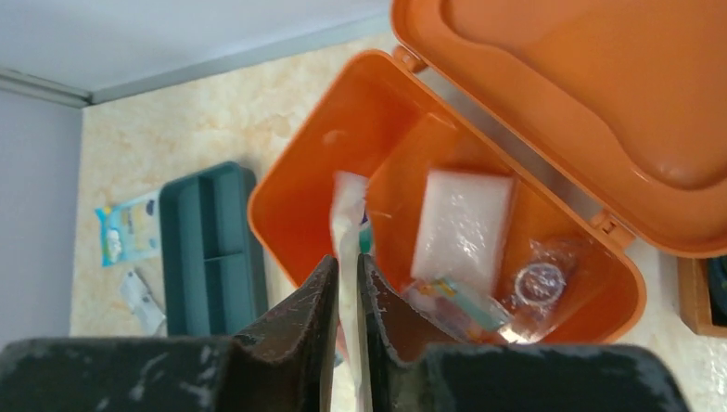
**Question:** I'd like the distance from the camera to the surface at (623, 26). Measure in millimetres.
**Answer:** 191 millimeters

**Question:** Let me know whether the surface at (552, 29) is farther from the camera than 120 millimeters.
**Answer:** yes

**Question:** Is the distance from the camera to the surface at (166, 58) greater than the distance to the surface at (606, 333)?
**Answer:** yes

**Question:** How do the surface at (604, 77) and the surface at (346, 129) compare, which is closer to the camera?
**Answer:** the surface at (604, 77)

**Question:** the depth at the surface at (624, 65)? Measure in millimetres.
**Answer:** 192 millimeters

